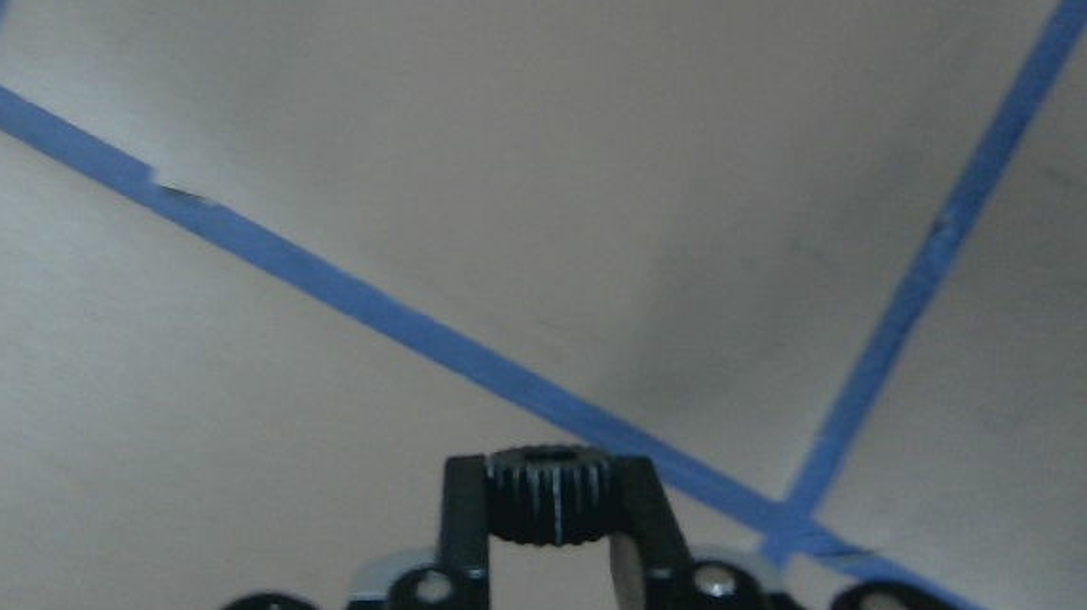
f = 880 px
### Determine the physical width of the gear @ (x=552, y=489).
2.0 cm

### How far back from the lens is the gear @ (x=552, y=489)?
14.3 cm

